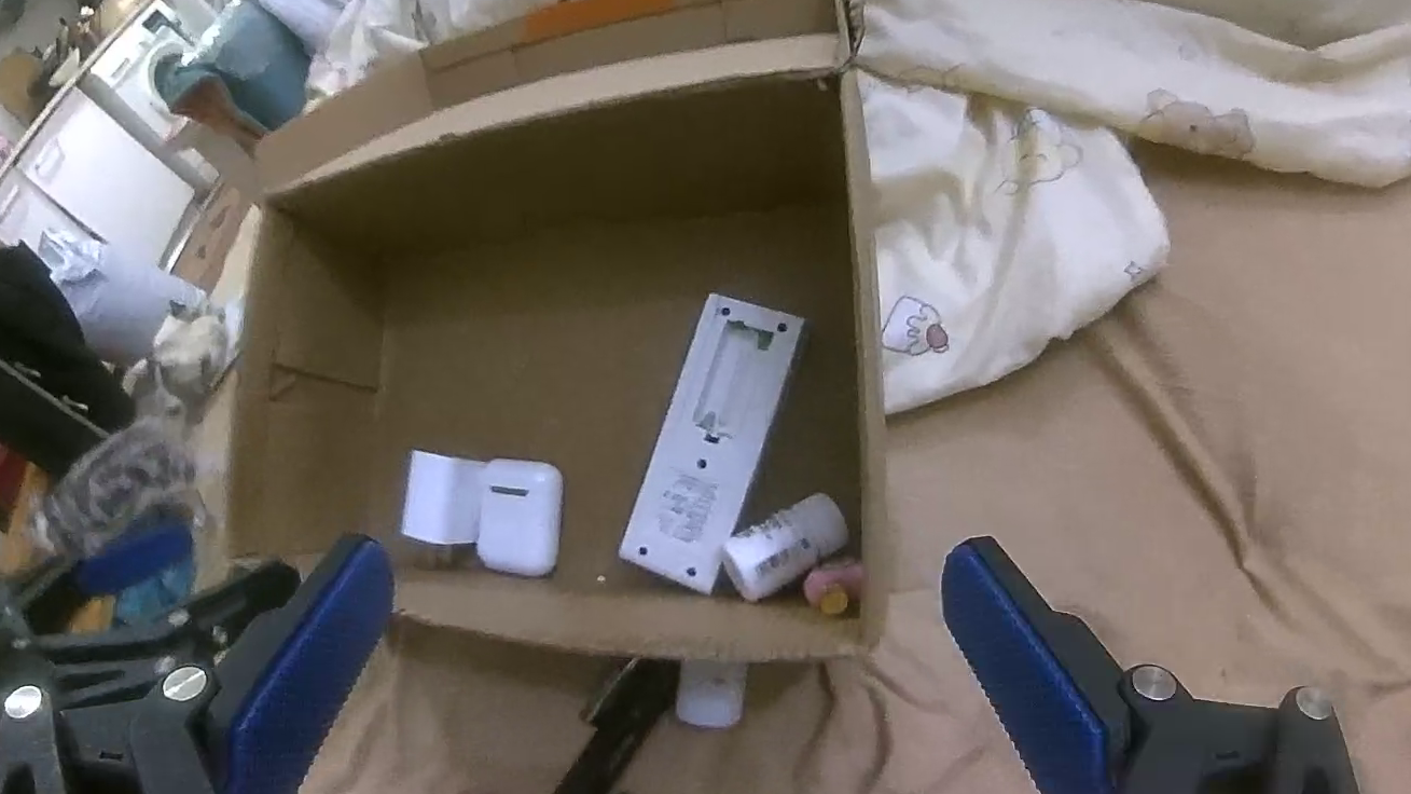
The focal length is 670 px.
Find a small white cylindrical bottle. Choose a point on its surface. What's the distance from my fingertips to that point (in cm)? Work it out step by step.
Where the fingertips would meet: pixel (674, 537), depth ~ 12.9 cm
Small white cylindrical bottle: pixel (784, 546), depth ~ 24.5 cm
Forward = object depth - fingertip depth = 24.5 - 12.9 = 11.6 cm
Right of the fingertips ~ 4.3 cm
Down from the fingertips ~ 3.7 cm
Straight-line distance = sqrt(forward**2 + right**2 + down**2) = sqrt(11.6**2 + 4.3**2 + 3.7**2) = 12.9 cm
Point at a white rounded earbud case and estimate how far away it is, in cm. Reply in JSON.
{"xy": [520, 514], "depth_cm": 29.9}
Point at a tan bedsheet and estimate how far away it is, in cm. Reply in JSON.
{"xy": [1161, 524], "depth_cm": 21.0}
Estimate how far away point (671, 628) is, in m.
0.214
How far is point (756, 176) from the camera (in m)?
0.277
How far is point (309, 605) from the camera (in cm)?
8.1
